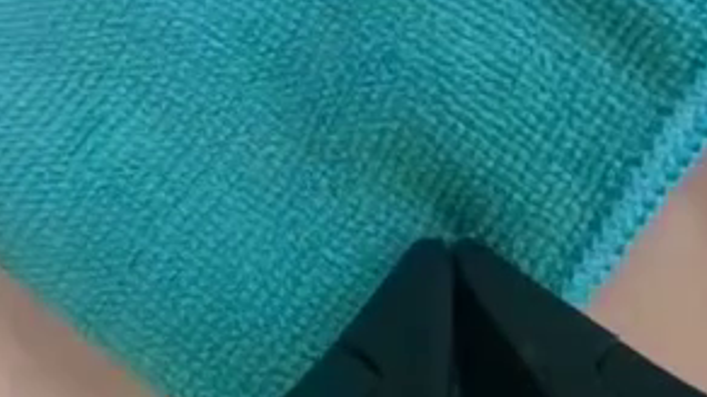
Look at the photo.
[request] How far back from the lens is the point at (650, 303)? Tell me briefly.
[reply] 10.9cm from the camera.
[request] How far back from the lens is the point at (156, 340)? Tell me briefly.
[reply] 11.7cm from the camera.
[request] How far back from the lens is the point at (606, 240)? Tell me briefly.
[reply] 10.5cm from the camera.
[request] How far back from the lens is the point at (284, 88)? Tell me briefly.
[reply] 11.3cm from the camera.
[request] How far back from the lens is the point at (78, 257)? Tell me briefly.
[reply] 11.8cm from the camera.
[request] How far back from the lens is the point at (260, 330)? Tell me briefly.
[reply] 11.4cm from the camera.
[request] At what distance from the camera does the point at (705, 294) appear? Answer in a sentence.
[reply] I'd estimate 10.8cm.
